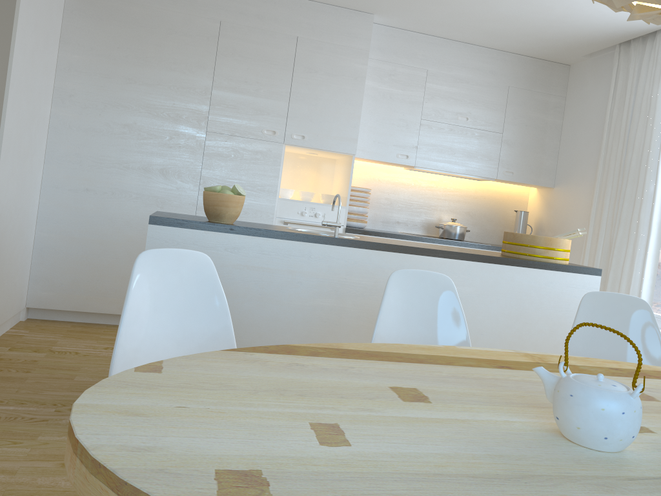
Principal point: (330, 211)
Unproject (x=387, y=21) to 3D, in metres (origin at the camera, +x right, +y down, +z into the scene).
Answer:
(0.48, -1.59, 4.79)

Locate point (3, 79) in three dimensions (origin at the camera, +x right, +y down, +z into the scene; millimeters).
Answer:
(-2614, -1056, 4567)

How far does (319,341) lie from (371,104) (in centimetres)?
264

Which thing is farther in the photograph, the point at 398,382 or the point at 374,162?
the point at 374,162

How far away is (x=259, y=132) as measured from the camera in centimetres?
446

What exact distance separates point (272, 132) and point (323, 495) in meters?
3.94

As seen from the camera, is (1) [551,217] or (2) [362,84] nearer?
(2) [362,84]

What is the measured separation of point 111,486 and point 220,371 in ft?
1.50

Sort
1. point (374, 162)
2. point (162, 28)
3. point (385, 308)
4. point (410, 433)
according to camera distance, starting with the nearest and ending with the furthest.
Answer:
point (410, 433), point (385, 308), point (162, 28), point (374, 162)

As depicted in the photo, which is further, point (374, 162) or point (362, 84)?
point (374, 162)

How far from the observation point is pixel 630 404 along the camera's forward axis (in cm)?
98

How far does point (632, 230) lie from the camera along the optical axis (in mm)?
4191

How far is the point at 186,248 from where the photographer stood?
2.61 meters

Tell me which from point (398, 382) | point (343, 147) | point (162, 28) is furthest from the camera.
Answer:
point (343, 147)

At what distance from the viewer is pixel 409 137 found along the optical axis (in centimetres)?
497

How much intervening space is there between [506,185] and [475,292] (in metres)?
2.93

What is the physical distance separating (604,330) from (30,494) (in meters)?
2.17

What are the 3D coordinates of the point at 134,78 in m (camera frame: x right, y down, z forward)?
(-1.45, -0.99, 4.23)

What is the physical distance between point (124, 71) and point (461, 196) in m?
3.21

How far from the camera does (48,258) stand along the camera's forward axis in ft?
13.6

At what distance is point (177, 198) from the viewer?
433 cm

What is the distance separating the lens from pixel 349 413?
1021 millimetres

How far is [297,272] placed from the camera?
2.74 m
